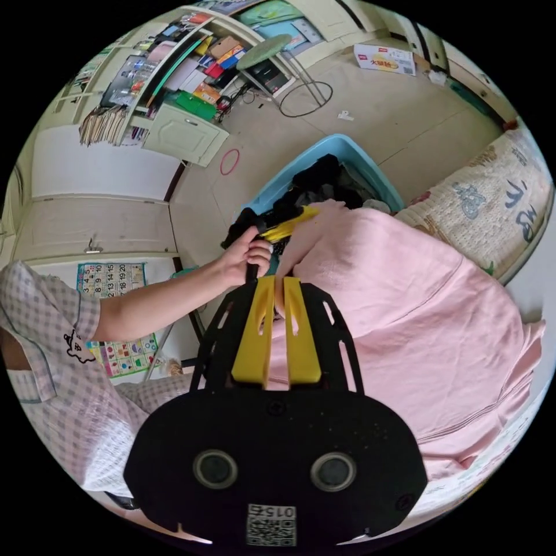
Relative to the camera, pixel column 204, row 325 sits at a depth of 142.9 centimetres.
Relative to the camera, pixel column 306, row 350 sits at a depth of 6.9 centimetres.
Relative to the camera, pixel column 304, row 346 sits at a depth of 7.1 centimetres.
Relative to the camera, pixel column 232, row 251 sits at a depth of 29.2 centimetres.
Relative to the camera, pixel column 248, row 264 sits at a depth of 30.0 centimetres.
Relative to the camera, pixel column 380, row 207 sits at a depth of 40.1 centimetres.
